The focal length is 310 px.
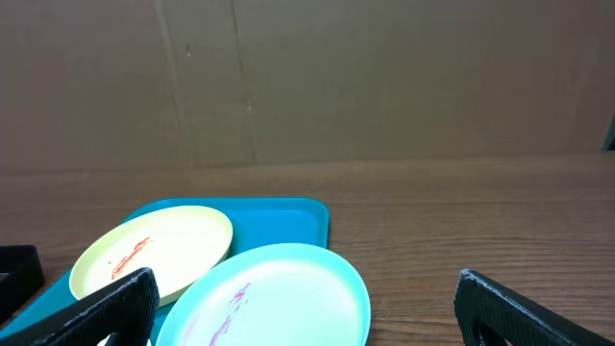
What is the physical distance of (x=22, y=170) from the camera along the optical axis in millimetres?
721

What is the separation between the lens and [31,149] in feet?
2.280

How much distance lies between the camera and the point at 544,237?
366 millimetres

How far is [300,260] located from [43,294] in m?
0.282

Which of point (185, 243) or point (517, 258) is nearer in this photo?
point (517, 258)

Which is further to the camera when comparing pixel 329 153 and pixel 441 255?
pixel 329 153

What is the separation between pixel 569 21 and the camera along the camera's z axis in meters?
0.487

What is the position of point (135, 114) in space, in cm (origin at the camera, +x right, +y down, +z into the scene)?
(-34.6, -11.6, 63.3)

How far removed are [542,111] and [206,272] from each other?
1.979 feet

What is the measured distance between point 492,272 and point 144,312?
0.345 meters

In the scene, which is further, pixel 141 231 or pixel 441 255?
pixel 141 231

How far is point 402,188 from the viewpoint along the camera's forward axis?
50.0 cm

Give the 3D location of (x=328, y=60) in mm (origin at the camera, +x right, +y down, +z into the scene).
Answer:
(41, -197, 549)

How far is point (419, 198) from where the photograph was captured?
18.55 inches

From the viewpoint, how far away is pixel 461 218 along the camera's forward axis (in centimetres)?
41.4

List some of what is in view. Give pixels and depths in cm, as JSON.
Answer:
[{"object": "back plate", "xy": [154, 251], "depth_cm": 40.3}, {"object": "blue plate", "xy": [279, 294], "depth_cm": 31.9}]

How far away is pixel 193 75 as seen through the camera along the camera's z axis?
1.926 feet

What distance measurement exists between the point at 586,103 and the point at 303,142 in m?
0.498
